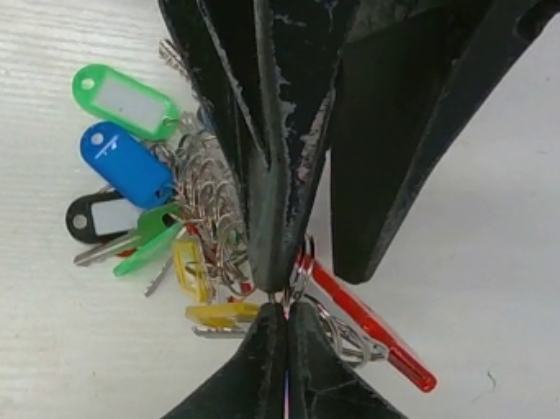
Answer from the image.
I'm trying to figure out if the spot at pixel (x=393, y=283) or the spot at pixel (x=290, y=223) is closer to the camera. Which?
The spot at pixel (x=290, y=223).
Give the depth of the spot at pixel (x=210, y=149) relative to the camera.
28.7 cm.
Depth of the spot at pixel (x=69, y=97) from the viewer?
28.9 cm.
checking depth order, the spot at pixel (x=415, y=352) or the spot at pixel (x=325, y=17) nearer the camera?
The spot at pixel (x=325, y=17).
